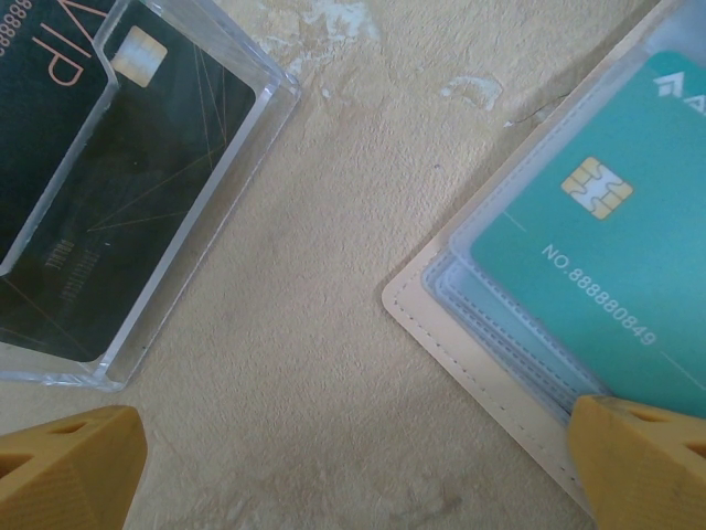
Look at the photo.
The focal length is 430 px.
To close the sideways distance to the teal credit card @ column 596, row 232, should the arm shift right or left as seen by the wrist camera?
right
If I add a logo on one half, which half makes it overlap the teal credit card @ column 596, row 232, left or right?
right
